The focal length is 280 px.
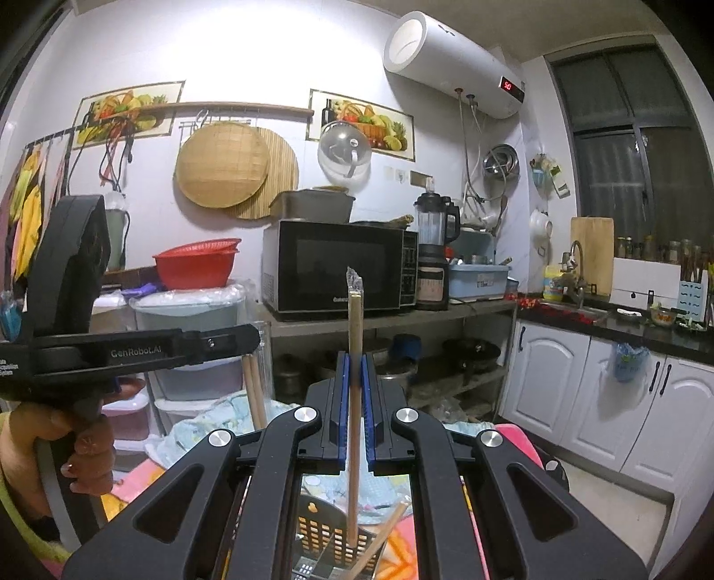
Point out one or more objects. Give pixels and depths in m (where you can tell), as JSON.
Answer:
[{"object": "black slotted utensil basket", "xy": [319, 531]}, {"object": "upright wooden chopstick", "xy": [355, 326], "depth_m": 0.115}, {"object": "microwave", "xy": [339, 266], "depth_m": 0.784}]

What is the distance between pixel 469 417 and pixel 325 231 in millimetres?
1031

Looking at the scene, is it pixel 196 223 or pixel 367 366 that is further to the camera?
pixel 196 223

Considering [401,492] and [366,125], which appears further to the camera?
[366,125]

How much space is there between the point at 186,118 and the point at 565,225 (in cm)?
215.6

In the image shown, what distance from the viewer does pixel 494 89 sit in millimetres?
1069

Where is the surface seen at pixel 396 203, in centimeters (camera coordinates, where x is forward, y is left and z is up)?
(127.0, -20.4, 43.6)

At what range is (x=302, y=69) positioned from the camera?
0.963m

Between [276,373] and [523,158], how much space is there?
179.0cm

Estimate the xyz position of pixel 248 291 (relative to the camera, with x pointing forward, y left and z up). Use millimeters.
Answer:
(739, 299, 6)

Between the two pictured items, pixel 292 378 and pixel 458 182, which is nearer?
pixel 292 378

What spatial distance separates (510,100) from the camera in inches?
44.63

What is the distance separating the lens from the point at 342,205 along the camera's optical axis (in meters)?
0.786

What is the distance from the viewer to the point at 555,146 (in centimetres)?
129.4

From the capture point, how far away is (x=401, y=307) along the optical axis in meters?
0.923

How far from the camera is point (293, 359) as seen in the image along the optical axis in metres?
1.069

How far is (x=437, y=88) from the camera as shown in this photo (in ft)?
3.813

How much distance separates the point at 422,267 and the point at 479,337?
0.750 metres
